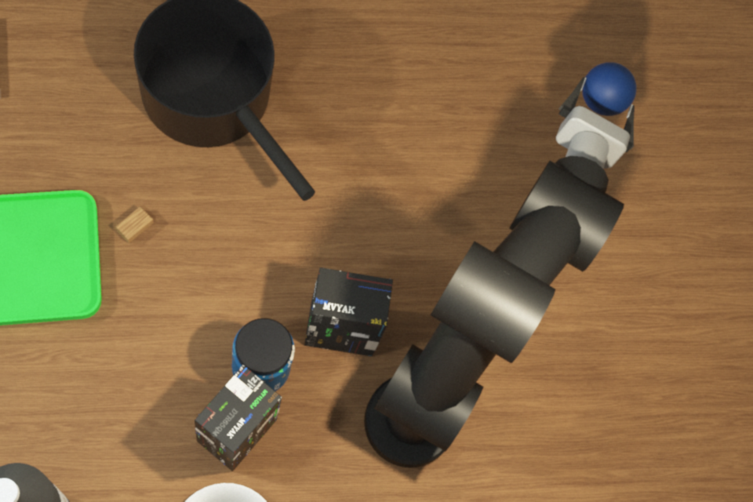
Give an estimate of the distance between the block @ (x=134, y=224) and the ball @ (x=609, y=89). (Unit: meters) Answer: 0.69
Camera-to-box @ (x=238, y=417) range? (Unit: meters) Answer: 1.56
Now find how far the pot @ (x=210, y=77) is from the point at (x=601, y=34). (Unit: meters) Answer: 0.63
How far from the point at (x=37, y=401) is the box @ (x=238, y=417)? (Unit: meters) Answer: 0.32
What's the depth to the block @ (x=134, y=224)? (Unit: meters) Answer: 1.78
